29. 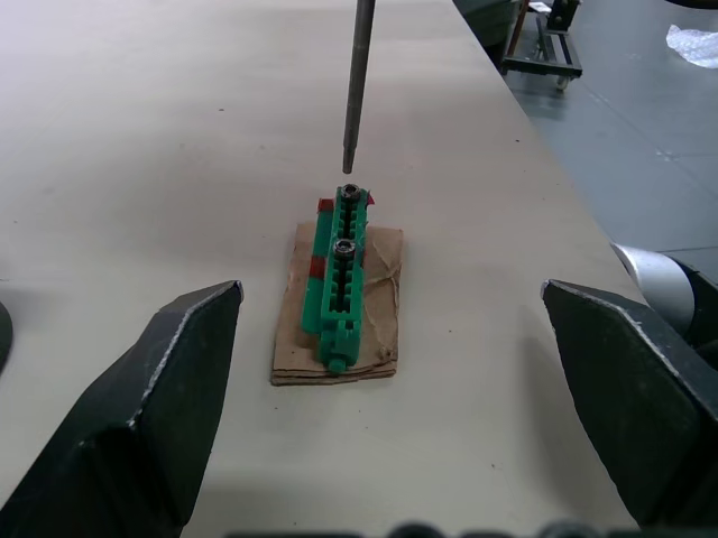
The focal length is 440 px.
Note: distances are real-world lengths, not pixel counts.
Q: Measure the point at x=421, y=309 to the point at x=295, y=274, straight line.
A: 3 cm
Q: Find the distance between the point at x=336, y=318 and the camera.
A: 9 cm
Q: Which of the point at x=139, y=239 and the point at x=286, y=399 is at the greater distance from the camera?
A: the point at x=139, y=239
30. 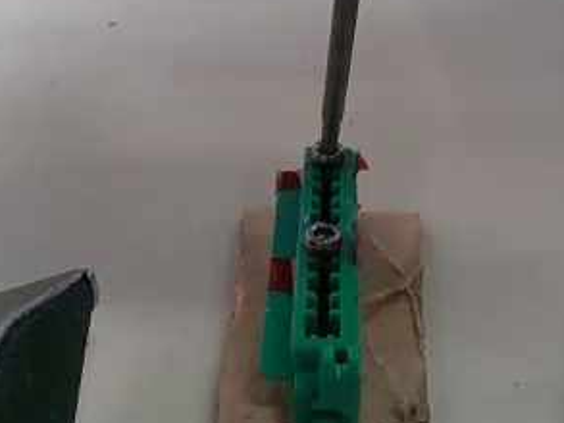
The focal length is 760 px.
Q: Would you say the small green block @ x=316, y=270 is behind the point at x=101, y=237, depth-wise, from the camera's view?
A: no
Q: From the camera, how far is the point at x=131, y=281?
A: 12 cm
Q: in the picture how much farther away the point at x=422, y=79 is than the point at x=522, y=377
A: 6 cm
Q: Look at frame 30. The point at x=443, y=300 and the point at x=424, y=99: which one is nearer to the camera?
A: the point at x=443, y=300
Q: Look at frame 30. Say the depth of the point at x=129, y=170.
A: 14 cm
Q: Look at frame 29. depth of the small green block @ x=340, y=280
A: 10 cm
